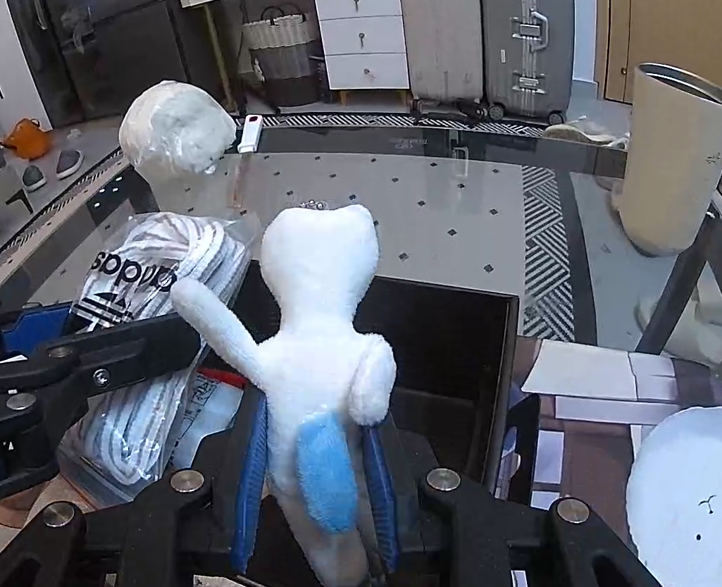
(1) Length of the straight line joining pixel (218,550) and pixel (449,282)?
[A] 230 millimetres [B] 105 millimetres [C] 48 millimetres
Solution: [A] 230 millimetres
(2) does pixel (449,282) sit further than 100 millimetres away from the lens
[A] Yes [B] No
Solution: [A] Yes
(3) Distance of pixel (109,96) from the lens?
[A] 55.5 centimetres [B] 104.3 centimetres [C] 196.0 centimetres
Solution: [C] 196.0 centimetres
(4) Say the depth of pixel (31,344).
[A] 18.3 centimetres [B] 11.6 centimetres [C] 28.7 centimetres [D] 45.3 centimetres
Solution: [B] 11.6 centimetres
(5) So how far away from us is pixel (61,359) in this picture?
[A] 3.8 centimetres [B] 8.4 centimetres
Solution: [B] 8.4 centimetres
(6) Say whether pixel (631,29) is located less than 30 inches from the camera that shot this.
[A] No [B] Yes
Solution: [A] No
